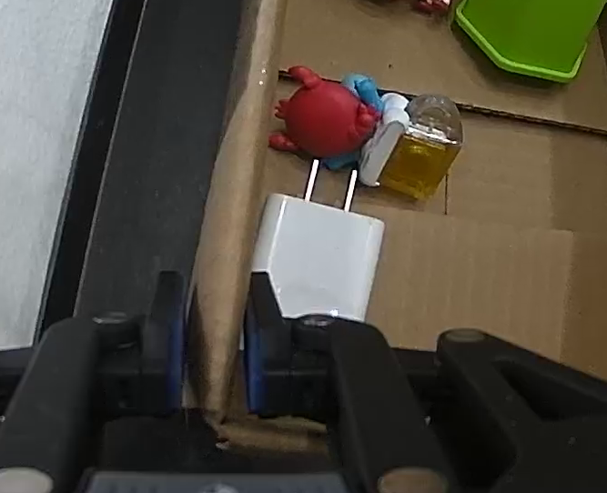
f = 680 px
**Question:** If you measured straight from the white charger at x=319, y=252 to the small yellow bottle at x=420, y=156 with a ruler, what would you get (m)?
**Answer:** 0.046m

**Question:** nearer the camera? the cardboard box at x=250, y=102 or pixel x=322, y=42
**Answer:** The cardboard box at x=250, y=102

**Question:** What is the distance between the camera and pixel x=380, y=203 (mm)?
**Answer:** 215mm

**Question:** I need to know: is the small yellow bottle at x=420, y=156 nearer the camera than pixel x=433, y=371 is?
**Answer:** No

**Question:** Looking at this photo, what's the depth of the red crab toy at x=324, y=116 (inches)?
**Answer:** 7.8in

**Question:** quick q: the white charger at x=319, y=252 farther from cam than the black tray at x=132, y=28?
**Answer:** No

